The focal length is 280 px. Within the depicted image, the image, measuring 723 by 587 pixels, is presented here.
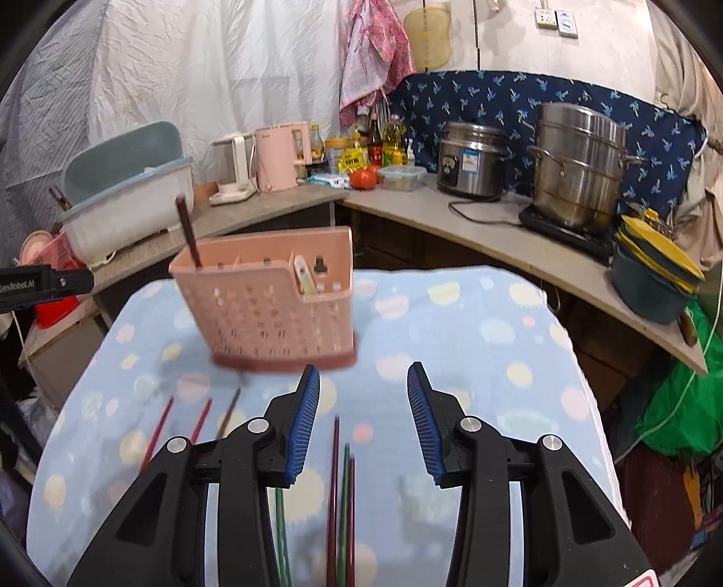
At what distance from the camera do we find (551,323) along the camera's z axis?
1.115 ft

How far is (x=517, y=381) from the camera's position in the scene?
275mm

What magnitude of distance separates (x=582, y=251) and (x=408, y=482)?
69.4 centimetres

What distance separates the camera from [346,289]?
0.946ft

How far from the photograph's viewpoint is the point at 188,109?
0.63m

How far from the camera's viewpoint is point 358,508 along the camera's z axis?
0.19 meters

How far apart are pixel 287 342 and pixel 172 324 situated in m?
0.24

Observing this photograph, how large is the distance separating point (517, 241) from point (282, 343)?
565 millimetres

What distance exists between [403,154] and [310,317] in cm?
102.4

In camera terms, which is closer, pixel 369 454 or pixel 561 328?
pixel 369 454

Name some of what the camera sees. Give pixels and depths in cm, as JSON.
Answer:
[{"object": "blue dotted cloth", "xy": [475, 343], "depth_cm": 32.8}, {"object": "green stick", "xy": [345, 506], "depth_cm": 19.0}, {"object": "pink holder", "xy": [271, 298], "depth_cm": 25.3}, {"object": "pale utensil", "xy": [305, 278], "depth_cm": 29.7}, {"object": "big steel pot", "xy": [579, 167], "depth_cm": 45.3}]

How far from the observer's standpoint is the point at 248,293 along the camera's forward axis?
249 millimetres

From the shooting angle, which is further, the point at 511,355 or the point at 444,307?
the point at 444,307

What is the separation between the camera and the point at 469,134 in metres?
0.73

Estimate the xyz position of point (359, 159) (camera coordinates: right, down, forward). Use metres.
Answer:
(-0.018, -0.550, 0.973)

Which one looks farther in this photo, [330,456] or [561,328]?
[561,328]

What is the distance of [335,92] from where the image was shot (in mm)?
977

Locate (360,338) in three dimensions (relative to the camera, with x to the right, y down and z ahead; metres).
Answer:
(-0.004, 0.045, 0.354)
